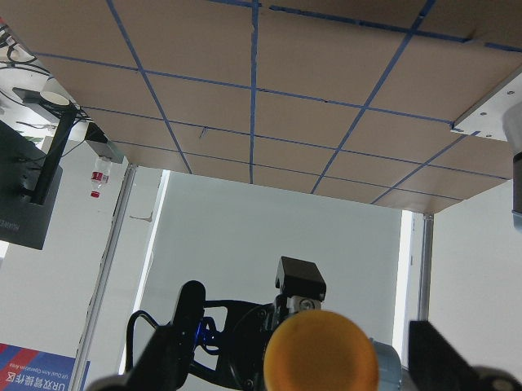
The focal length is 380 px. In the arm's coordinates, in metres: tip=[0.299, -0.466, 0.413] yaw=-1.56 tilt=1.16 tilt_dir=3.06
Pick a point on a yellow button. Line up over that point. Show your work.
Yellow button: pixel (318, 350)
Going straight down, the gripper lands: above the picture
Offset right in the picture: about 0.013 m
Offset up in the picture: about -0.001 m
Picture right, in the arm's axes = (cos(yaw), sin(yaw)) = (cos(-1.56), sin(-1.56)) = (0.011, -1.000)
Picture up, in the arm's axes = (-sin(yaw), cos(yaw)) = (1.000, 0.011)
Move = offset right * picture right + offset up * picture up = 0.013 * (0.011, -1.000) + (-0.001) * (1.000, 0.011) = (-0.001, -0.013) m
New position = tip + move = (0.299, -0.466) + (-0.001, -0.013) = (0.298, -0.479) m
Distance to move = sqrt((-0.001)^2 + (-0.013)^2) = 0.013 m
Lined up before moving (within 0.02 m)? 0.013 < 0.02, so yes
